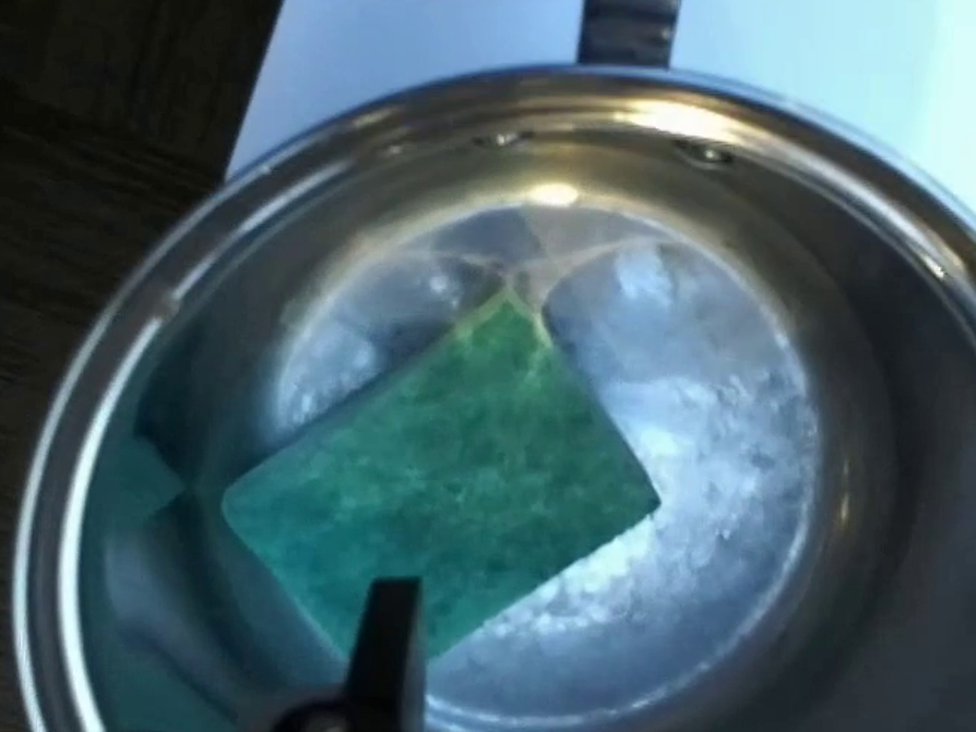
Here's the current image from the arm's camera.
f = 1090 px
Would the sponge be narrow enough to fit between fingers spread 5 cm apart? True or false? False
To get to the sponge, must the pot at (933, 434) move right or left in the picture? Left
